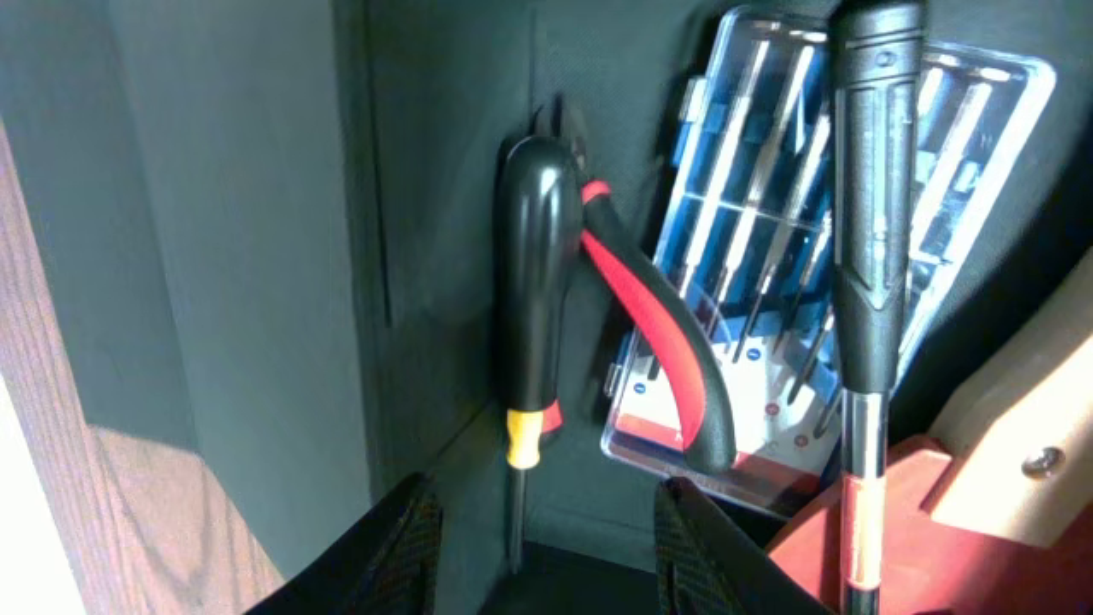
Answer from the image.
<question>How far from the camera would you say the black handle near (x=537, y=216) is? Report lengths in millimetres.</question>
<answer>143 mm</answer>
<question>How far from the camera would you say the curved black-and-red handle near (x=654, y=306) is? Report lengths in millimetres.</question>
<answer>138 mm</answer>
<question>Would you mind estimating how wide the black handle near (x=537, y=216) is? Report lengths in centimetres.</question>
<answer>2.0 cm</answer>
